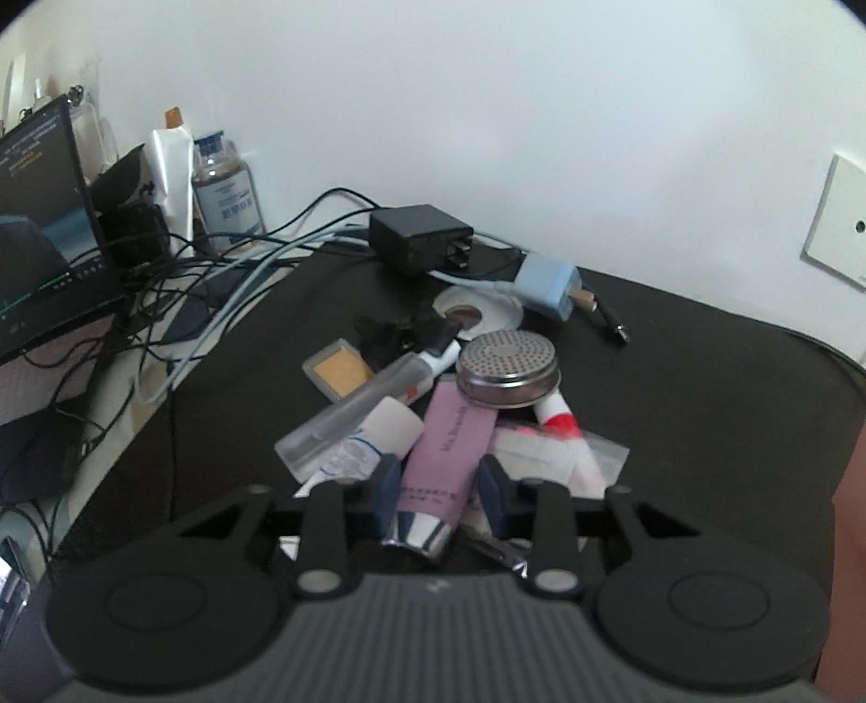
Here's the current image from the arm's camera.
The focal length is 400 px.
In camera depth, does carrying the white tube seen at (368, 443) to the blue plug seen at (547, 284) take it farther from the lens or closer to the lens?
A. farther
B. closer
A.

left or right: which way does the red-and-white tube seen at (563, 426) go to reach the black charger seen at (419, 238)?
A. right
B. left
B.

Is the round metal strainer seen at (506, 365) thinner than 60 mm in width?
A. No
B. Yes
B.

The tape roll seen at (477, 313) is the goal; which way does the red-and-white tube seen at (563, 426) move relative to the camera: farther or closer?
A. closer
B. farther
B.

Should the tape roll seen at (477, 313) go down or up in the frame in order to reach the white tube seen at (368, 443)?
A. up
B. down
B.

Which is it for the tape roll seen at (477, 313) to reach the pink tube seen at (448, 449): farther from the camera, or closer to it?
A. farther
B. closer
B.

Which vertical direction in the frame gets the white tube seen at (368, 443) over to the blue plug seen at (547, 284)?
A. up
B. down
A.

Starting at the red-and-white tube seen at (563, 426) in the picture, would you move down or up to reach the black charger seen at (419, 238)?
A. up
B. down
A.

